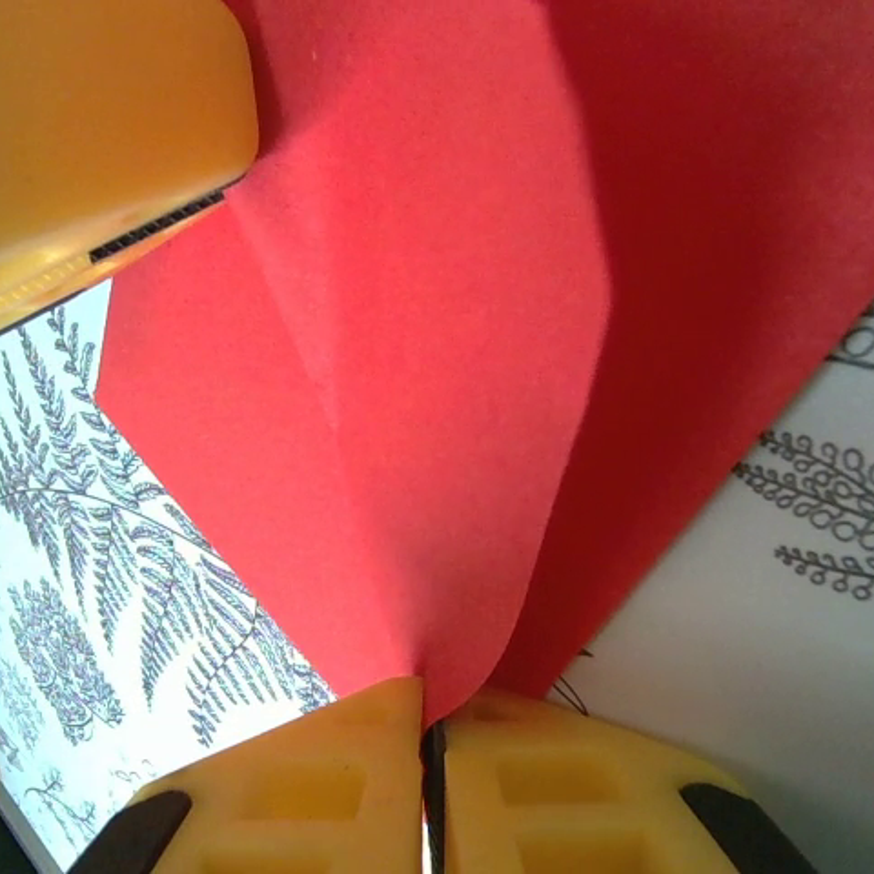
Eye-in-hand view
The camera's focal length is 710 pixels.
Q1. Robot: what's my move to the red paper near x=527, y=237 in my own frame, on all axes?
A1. right by 8 mm; up by 61 mm; back by 4 mm

